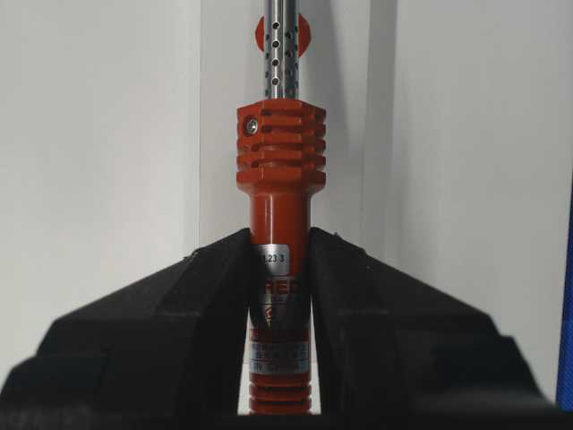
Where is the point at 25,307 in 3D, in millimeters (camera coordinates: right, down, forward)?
(-92, 30, 208)

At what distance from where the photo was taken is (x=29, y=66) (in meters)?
0.199

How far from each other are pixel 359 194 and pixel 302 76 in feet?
0.145

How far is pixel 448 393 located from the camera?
6.8 cm

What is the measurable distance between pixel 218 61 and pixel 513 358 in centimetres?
14.5

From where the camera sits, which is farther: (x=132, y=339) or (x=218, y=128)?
(x=218, y=128)

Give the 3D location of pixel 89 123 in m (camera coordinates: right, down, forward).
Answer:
(-0.067, -0.035, 0.202)

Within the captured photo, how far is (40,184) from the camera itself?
0.203 meters

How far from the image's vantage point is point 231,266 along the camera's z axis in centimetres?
11.4

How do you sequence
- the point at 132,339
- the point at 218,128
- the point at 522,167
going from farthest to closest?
the point at 522,167
the point at 218,128
the point at 132,339

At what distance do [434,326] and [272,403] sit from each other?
0.078m

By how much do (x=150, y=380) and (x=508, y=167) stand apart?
0.601 feet

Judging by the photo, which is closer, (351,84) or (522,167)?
(351,84)

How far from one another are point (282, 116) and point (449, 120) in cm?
8.8

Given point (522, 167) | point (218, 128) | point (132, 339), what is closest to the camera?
point (132, 339)

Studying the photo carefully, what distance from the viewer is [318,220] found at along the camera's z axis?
19.9 centimetres

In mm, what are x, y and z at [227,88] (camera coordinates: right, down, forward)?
(-18, -44, 191)

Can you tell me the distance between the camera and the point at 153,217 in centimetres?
20.8

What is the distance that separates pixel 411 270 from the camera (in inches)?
8.60

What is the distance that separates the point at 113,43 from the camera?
20.0 centimetres

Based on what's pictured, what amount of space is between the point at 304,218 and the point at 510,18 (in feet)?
0.396

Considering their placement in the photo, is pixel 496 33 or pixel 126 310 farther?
pixel 496 33

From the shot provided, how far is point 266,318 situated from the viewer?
0.489ft
